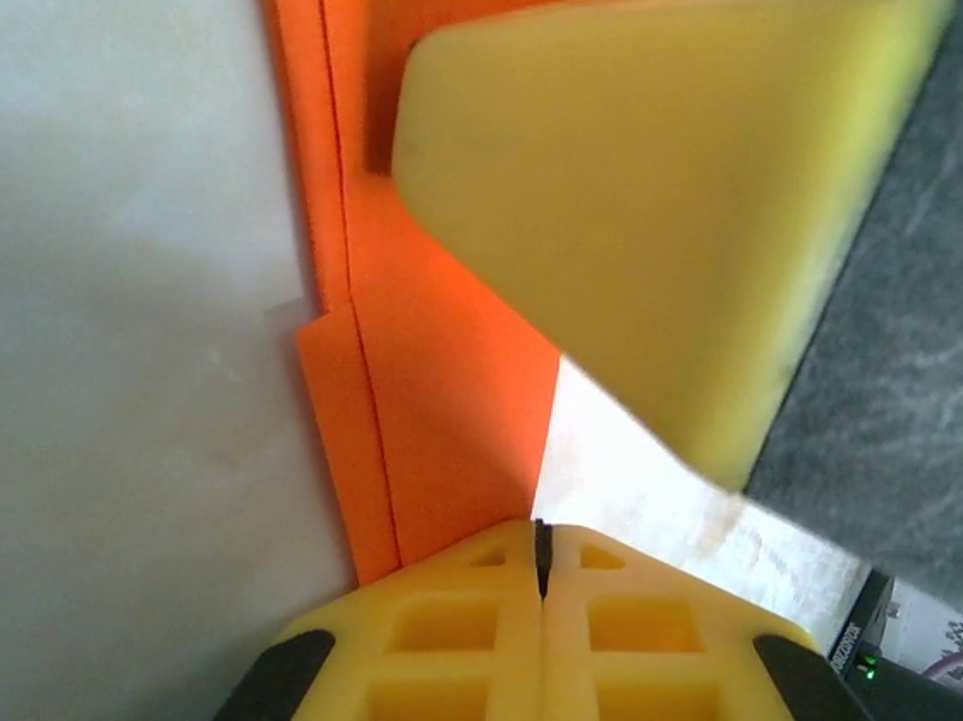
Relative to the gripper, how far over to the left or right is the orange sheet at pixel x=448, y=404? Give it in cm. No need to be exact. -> left: 1 centimeter
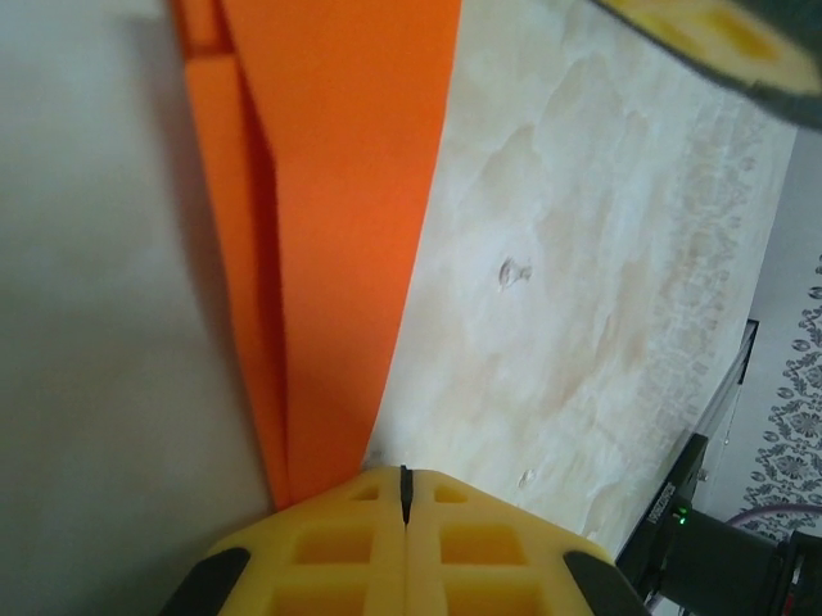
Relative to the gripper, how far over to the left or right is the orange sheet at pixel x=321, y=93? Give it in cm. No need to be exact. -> left: 1 centimeter
